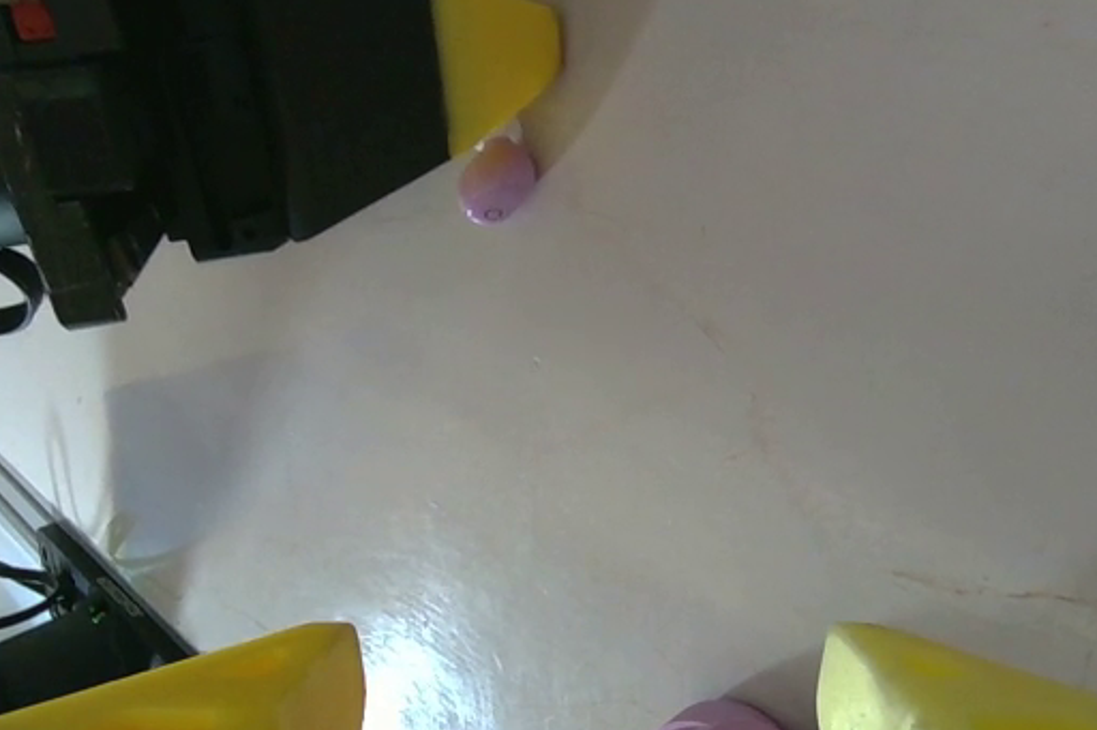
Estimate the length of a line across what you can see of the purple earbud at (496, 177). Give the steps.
Actual size: about 2.0 cm
Endpoints: (461, 200), (532, 156)
Apparent size = sqrt((532 - 461)^2 + (200 - 156)^2) = 84 px
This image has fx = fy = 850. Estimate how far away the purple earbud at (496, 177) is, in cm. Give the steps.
Depth = focal length * actual size / apparent size = 850 * 2.0 / 84 = 20.2 cm
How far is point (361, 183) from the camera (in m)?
0.16
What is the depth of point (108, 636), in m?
0.45
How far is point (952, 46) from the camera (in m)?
0.14
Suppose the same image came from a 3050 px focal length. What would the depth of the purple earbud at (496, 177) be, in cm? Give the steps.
Depth = focal length * actual size / apparent size = 3050 * 2.0 / 84 = 72.6 cm
